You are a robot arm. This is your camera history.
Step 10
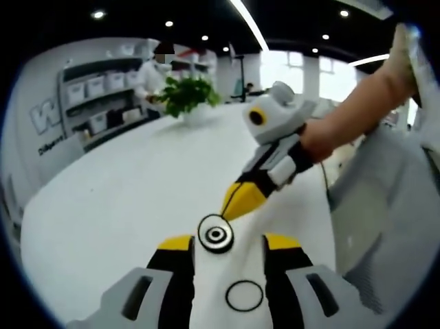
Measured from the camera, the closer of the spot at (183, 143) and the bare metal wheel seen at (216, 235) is the bare metal wheel seen at (216, 235).
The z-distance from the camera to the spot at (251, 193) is 15.0 cm.
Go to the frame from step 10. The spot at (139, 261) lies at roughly 15.7 cm from the camera.
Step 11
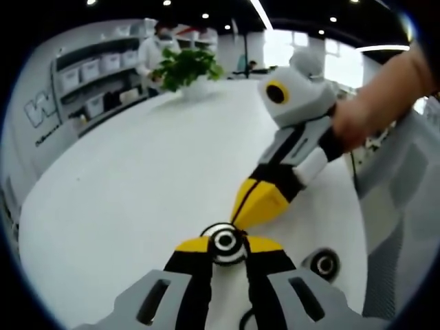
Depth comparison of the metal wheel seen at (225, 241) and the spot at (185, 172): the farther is the spot at (185, 172).
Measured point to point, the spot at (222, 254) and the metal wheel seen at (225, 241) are 1.4 cm apart.
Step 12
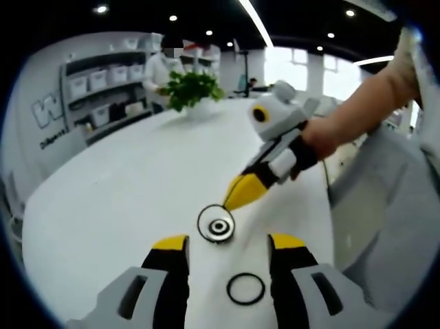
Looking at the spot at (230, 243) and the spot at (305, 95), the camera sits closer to the spot at (230, 243).
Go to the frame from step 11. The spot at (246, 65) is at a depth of 159.1 cm.
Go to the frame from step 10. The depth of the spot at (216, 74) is 438.5 cm.
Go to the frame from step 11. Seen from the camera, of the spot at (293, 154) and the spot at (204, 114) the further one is the spot at (204, 114).
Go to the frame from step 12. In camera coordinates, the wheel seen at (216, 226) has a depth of 19.7 cm.
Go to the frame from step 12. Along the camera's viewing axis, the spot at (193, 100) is 68.4 cm out.
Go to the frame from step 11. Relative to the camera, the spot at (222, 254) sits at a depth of 11.6 cm.
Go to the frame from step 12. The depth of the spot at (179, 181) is 31.7 cm.
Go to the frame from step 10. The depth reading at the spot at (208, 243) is 17.4 cm.
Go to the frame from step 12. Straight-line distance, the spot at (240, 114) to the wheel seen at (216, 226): 79.1 cm.
